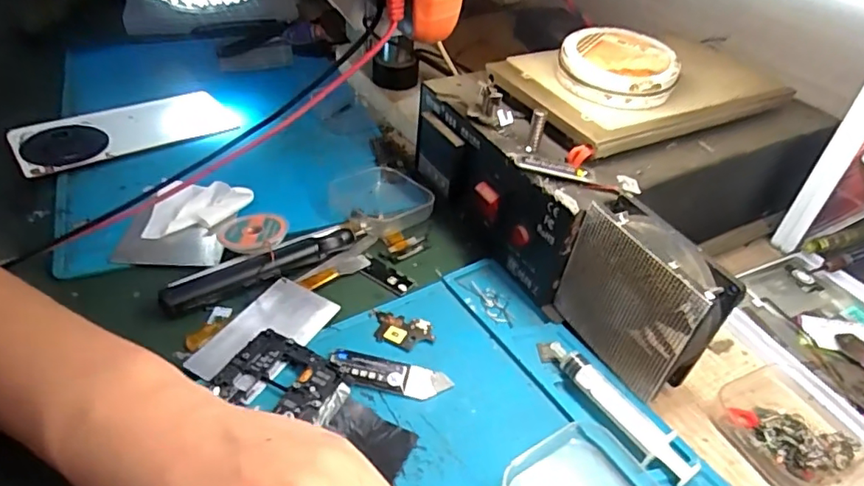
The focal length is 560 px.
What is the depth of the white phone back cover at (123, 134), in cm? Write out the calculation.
Edges: (13, 155), (234, 111)
Real span across the view ≈ 18.7 cm
Span in pixels = sqrt((234 - 13)^2 + (155 - 111)^2) = 225 px
Distance = focal length * real span / span in pixels = 560 * 18.7 / 225 = 46.5 cm
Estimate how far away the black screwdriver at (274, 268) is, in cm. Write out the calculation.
Edges: (159, 305), (362, 230)
Real span across the view ≈ 13.4 cm
Span in pixels = sqrt((362 - 159)^2 + (305 - 230)^2) = 216 px
Distance = focal length * real span / span in pixels = 560 * 13.4 / 216 = 34.7 cm
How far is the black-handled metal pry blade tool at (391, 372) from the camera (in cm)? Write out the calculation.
Edges: (329, 355), (451, 388)
Real span across the view ≈ 6.8 cm
Span in pixels = sqrt((451 - 329)^2 + (388 - 355)^2) = 126 px
Distance = focal length * real span / span in pixels = 560 * 6.8 / 126 = 30.2 cm
